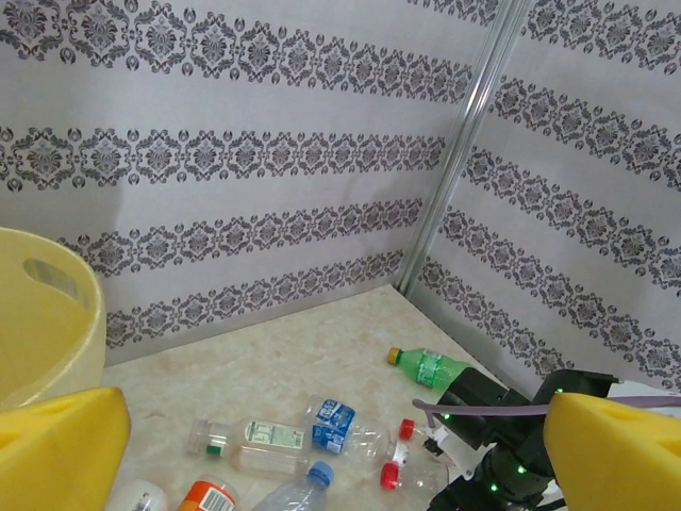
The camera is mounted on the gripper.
<question>How far from the camera would you say the green bottle @ (436, 367) is, in inches? A rough figure will do. Format: JSON</question>
<answer>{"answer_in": 29}</answer>
<question>From the camera, how far is the point at (173, 201), in inches? A rough figure will do. Format: JSON</question>
<answer>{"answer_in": 22}</answer>
<question>Which is farther from the spot the photo was taken from, the point at (387, 269) or the point at (604, 338)? Format: JSON</question>
<answer>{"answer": "point at (387, 269)"}</answer>
<question>Quick check: how far is the point at (604, 338) from the green bottle @ (436, 367), in inches? A rough figure will do. Format: JSON</question>
<answer>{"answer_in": 11}</answer>
<question>Which is the more faraway one, the point at (280, 480) or the point at (22, 45)? Format: JSON</question>
<answer>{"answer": "point at (280, 480)"}</answer>
